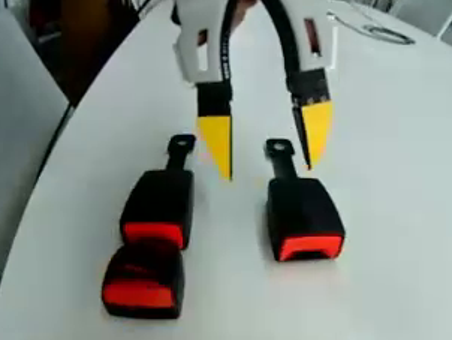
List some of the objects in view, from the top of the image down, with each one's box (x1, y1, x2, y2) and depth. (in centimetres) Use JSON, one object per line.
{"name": "black seat belt buckle", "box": [120, 135, 195, 250], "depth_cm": 21.8}
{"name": "black seat belt buckle", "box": [265, 139, 346, 262], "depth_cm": 21.9}
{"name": "black seat belt buckle", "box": [102, 238, 184, 319], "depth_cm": 17.6}

